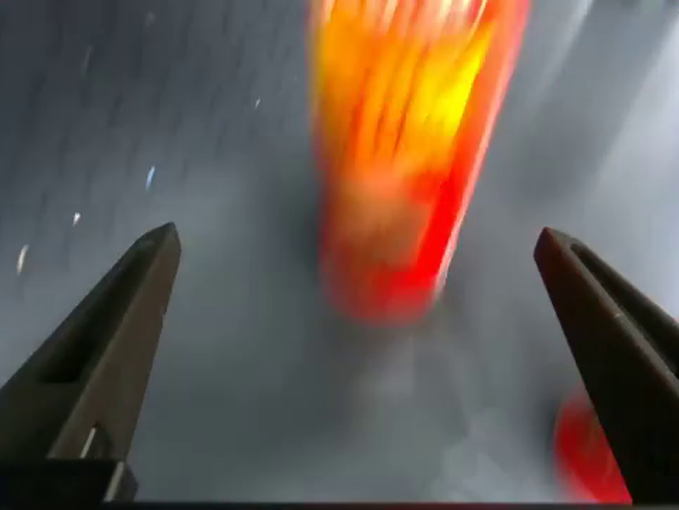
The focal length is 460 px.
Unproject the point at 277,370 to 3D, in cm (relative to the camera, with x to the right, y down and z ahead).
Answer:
(-2.8, 5.3, 20.8)

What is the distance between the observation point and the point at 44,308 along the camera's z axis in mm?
232

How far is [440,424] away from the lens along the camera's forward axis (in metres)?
0.192

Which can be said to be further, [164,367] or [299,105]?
[299,105]

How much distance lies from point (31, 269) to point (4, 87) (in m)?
0.097

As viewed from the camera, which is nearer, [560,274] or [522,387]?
[560,274]

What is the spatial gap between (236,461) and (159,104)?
0.590ft

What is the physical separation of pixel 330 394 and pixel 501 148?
17.9 cm

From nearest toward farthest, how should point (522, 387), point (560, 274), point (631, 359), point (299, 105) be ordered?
point (631, 359) < point (560, 274) < point (522, 387) < point (299, 105)

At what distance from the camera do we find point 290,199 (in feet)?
0.867

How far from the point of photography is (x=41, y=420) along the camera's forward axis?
68mm

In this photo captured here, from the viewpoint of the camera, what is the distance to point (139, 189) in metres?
0.260

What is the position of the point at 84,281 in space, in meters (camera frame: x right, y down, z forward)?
(-0.135, 0.014, 0.240)

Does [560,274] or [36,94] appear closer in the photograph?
[560,274]

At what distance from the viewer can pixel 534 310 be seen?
0.218 meters

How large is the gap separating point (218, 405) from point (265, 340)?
0.036 m

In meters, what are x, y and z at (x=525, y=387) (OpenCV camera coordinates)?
(0.080, 0.057, 0.198)

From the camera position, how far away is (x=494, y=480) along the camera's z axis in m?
0.179

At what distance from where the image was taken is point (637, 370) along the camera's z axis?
86 millimetres

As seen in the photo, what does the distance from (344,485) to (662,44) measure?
1.178ft

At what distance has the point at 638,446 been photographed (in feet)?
0.282

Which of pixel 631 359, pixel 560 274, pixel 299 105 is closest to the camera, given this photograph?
pixel 631 359
